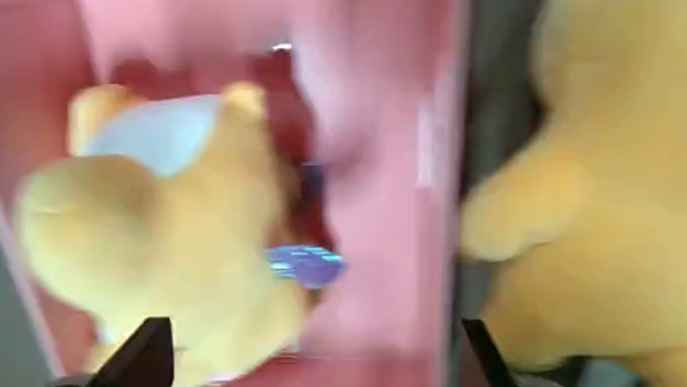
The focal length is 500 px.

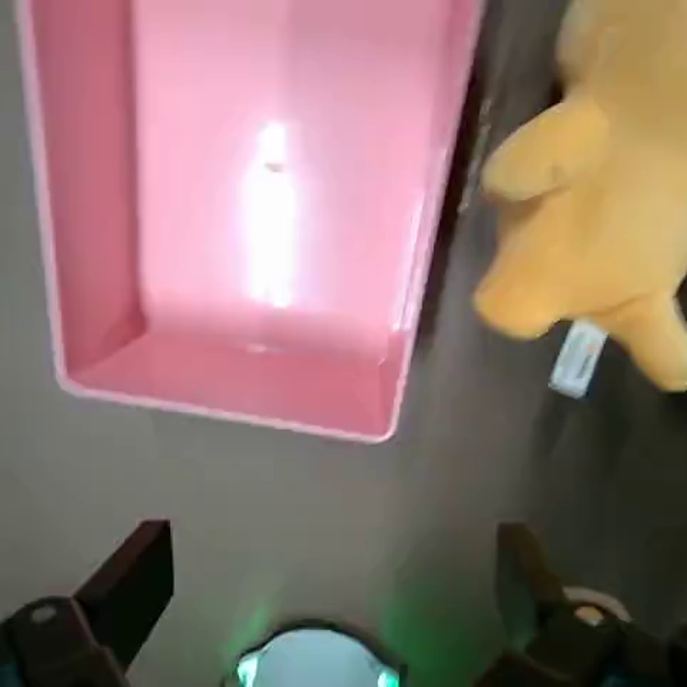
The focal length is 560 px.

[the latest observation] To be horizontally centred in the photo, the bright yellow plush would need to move left.
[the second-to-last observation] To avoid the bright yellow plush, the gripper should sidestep right.
